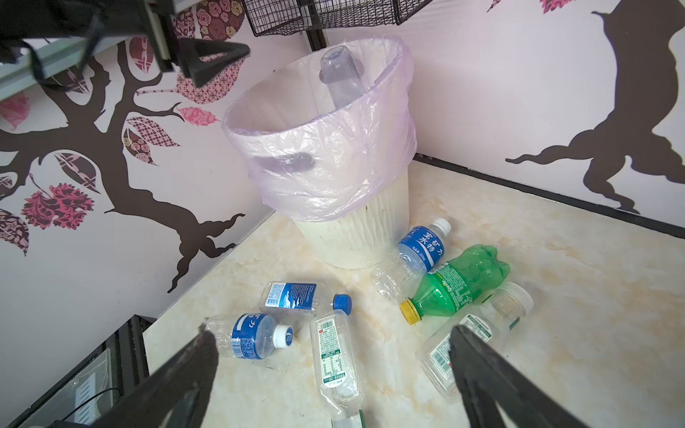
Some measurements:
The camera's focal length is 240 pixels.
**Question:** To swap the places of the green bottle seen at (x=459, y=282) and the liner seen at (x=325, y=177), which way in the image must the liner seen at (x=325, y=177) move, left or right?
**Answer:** right

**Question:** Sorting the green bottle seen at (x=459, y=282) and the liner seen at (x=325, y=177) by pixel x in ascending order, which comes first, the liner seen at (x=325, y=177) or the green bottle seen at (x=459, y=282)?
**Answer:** the liner

